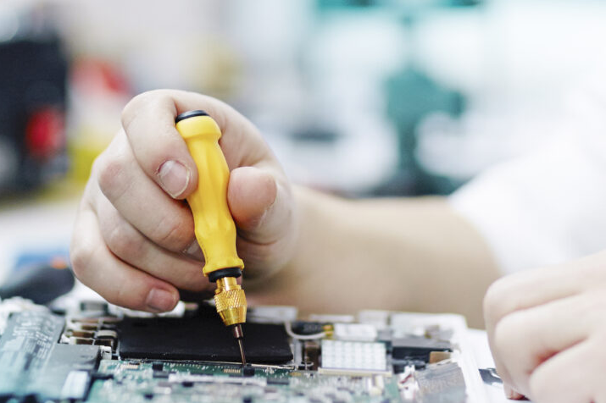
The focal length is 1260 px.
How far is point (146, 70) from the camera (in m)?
1.65
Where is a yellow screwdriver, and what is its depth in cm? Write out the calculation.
Position in the image: (214, 219)
Edges: (197, 110), (243, 363)
Apparent span = sqrt((243 - 197)^2 + (363 - 110)^2) = 257 px
Real span: about 11.1 cm
Depth = focal length * real span / apparent span = 1260 * 11.1 / 257 = 54.4 cm
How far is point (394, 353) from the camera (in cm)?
53.6
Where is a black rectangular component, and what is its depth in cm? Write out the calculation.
Position in the image: (200, 339)
Edges: (119, 333), (289, 346)
Apparent span = sqrt((289 - 119)^2 + (346 - 333)^2) = 170 px
Real span: about 7.3 cm
Depth = focal length * real span / apparent span = 1260 * 7.3 / 170 = 54.1 cm
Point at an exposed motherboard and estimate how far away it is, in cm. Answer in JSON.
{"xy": [221, 389], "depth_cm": 49.1}
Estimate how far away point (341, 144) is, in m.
1.50
